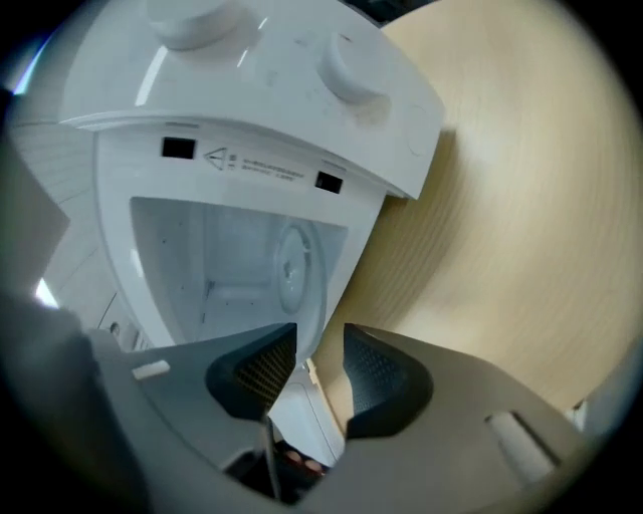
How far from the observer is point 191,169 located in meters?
0.07

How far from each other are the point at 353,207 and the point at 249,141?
0.297 feet

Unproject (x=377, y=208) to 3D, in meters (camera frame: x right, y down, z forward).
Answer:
(0.051, -0.044, 0.135)

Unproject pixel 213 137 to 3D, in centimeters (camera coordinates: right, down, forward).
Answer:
(-6.2, -6.7, 6.2)

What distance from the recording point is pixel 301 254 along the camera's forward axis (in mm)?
244

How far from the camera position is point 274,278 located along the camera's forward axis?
0.36 metres

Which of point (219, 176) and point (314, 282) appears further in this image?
point (314, 282)

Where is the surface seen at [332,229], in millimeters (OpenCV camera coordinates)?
(10, -26, 156)

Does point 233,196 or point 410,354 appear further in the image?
point 233,196

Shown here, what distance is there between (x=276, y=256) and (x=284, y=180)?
0.28 meters

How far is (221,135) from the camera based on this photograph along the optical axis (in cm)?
6.3

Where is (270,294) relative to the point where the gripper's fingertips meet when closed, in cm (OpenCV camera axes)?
(-12.5, 4.9, 26.1)

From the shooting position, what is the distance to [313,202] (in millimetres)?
109

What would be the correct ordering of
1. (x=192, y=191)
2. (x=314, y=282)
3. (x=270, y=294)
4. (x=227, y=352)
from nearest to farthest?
1. (x=227, y=352)
2. (x=192, y=191)
3. (x=314, y=282)
4. (x=270, y=294)

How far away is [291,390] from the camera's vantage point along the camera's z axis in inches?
8.70

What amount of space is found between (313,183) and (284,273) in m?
0.24

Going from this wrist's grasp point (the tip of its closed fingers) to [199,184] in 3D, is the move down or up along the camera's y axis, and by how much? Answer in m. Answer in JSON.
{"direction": "up", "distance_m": 0.096}

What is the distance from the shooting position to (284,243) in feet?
1.01

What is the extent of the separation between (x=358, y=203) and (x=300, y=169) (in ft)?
0.18

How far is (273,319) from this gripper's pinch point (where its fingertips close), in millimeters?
261

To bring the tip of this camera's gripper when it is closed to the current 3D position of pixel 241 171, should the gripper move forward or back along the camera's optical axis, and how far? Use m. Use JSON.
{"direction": "back", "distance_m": 0.027}

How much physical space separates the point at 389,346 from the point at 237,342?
0.07 m

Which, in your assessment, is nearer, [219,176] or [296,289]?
[219,176]

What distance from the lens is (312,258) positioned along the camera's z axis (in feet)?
0.70

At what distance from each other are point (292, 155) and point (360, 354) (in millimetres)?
130

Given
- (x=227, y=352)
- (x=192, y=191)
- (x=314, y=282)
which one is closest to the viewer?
(x=227, y=352)

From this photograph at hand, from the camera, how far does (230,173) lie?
77mm
